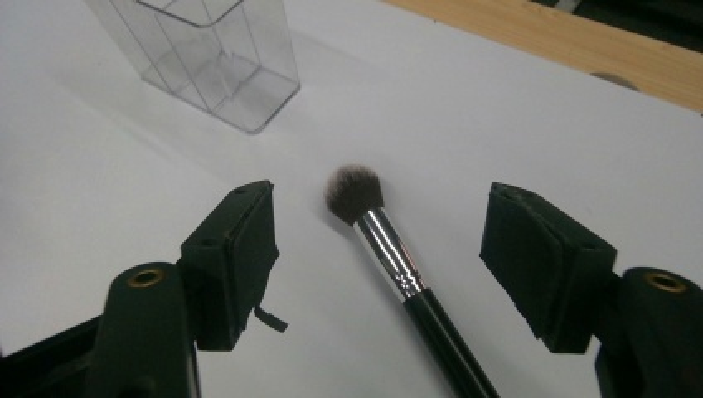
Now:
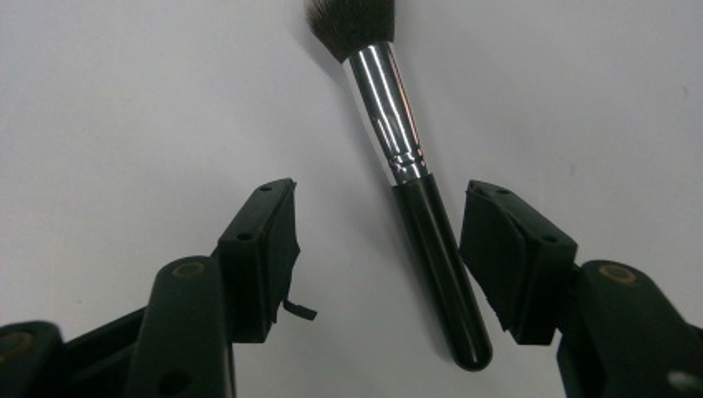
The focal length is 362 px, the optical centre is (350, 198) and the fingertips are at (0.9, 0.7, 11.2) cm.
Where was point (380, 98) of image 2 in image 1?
[382, 241]
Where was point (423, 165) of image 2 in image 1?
[421, 282]
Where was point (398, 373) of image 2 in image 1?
out of view
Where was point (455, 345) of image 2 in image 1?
out of view
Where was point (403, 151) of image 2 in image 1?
[403, 273]
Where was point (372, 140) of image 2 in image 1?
[382, 272]
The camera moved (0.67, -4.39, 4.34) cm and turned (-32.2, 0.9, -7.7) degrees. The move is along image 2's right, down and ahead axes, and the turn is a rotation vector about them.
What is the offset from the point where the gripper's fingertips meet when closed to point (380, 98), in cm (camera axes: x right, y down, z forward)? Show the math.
Match in image 1: (382, 241)
Lens distortion: small
Without the rotation = (382, 241) rotated by (32.2, -0.9, 7.7) degrees = (387, 31)
Disparity in y = 31 - 98 = -67 px
Pixels from centre = 31 - 198 = -167 px
Depth = (focal length * move down - pixels from centre * move ahead) / disparity = (362 * (-4.39) - (-167) * 4.34) / (-67) = (-1589.18 - (-724.78)) / (-67) = -864.4 / (-67) = 12.9 cm
Right of the camera = (x - centre x) * depth / focal length = (380 - 350) * 12.9 / 362 = 1.1 cm
Down from the camera = (y - centre y) * depth / focal length = (98 - 198) * 12.9 / 362 = -3.6 cm
From the fingertips = (right, down, depth) - fingertips = (1.1, -3.6, 12.9) - (0.9, 0.7, 11.2) = (0.2, -4.3, 1.7) cm
Between the fingers? no
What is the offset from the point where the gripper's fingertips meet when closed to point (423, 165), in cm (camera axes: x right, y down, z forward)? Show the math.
Match in image 1: (421, 282)
Lens distortion: small
Without the rotation = (421, 282) rotated by (32.2, -0.9, 7.7) degrees = (419, 82)
Disparity in y = 82 - 165 = -83 px
Pixels from centre = 82 - 198 = -116 px
Depth = (focal length * move down - pixels from centre * move ahead) / disparity = (362 * (-4.39) - (-116) * 4.34) / (-83) = (-1589.18 - (-503.44)) / (-83) = -1085.74 / (-83) = 13.1 cm
Right of the camera = (x - centre x) * depth / focal length = (423 - 350) * 13.1 / 362 = 2.6 cm
Down from the camera = (y - centre y) * depth / focal length = (165 - 198) * 13.1 / 362 = -1.2 cm
From the fingertips = (right, down, depth) - fingertips = (2.6, -1.2, 13.1) - (0.9, 0.7, 11.2) = (1.7, -1.9, 1.9) cm
Between the fingers? no
